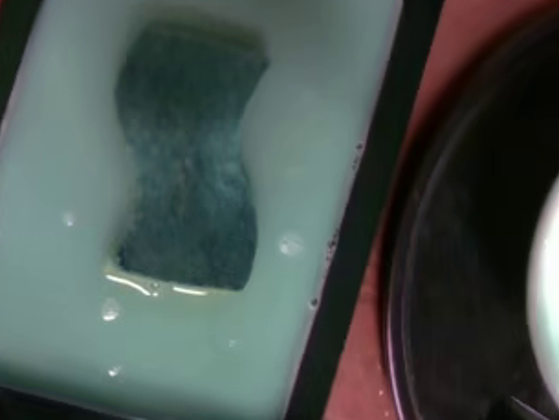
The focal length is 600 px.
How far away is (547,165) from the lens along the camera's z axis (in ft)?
1.11

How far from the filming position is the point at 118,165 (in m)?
0.28

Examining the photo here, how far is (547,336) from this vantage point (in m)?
0.25

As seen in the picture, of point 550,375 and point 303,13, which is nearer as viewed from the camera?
point 550,375

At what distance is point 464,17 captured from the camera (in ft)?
1.08

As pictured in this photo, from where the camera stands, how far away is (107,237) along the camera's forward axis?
0.28 metres

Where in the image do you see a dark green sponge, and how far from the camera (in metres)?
[191, 160], 0.281 metres

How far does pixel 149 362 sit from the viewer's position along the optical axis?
28.9 cm

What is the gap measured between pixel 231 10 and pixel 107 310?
161 mm

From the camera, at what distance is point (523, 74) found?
13.06 inches

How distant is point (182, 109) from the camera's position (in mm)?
282

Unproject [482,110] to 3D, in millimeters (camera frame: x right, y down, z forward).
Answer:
(109, -53, 326)

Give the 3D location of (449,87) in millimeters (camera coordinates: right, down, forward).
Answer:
(92, -67, 328)

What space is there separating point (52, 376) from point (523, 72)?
29.2 centimetres

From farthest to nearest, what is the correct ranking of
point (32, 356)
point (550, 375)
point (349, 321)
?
point (349, 321) > point (32, 356) > point (550, 375)

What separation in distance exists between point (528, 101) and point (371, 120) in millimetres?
92
